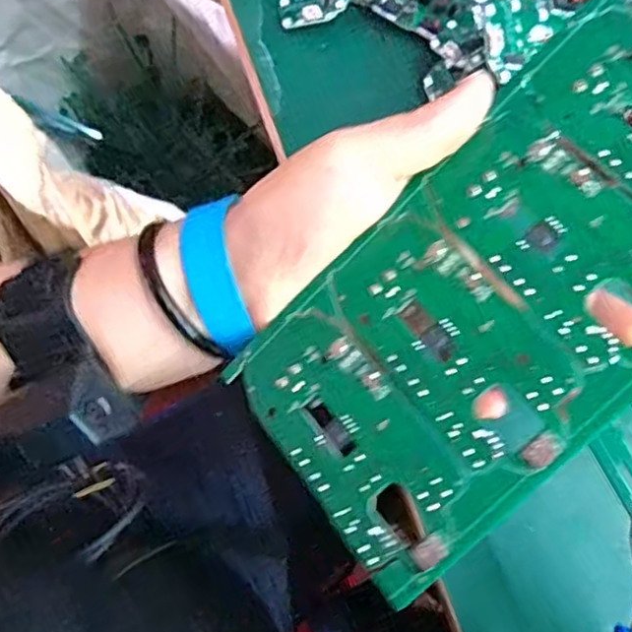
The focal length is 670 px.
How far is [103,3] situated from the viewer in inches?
28.45

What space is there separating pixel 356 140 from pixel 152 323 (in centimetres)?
10.9

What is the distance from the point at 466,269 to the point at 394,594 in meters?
0.111

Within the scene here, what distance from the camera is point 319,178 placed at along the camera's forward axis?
0.235 metres

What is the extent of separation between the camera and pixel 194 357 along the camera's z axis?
0.281m

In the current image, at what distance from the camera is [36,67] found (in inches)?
29.00

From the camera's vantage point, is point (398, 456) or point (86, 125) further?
point (86, 125)

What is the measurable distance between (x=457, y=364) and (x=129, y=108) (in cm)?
68.2

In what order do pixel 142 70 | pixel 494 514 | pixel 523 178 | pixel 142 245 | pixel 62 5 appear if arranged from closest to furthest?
pixel 494 514 < pixel 523 178 < pixel 142 245 < pixel 62 5 < pixel 142 70

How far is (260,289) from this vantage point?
255 mm

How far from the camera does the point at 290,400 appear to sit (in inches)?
9.66

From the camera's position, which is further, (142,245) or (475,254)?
(142,245)

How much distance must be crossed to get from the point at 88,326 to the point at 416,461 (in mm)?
141

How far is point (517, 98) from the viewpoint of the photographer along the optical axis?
236 millimetres

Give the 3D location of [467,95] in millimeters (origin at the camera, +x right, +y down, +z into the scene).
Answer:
(52, -73, 229)

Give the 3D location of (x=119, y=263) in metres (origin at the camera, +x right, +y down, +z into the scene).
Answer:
(-0.076, -0.020, 0.276)

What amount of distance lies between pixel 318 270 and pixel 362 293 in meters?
0.019

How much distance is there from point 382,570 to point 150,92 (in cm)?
70.3

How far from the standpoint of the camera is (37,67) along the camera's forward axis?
2.418ft

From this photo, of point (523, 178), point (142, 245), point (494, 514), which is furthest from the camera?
point (142, 245)

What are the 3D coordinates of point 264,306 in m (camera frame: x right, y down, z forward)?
(-0.018, -0.003, 0.257)

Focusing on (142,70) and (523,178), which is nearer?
(523,178)

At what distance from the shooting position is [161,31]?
0.759 metres
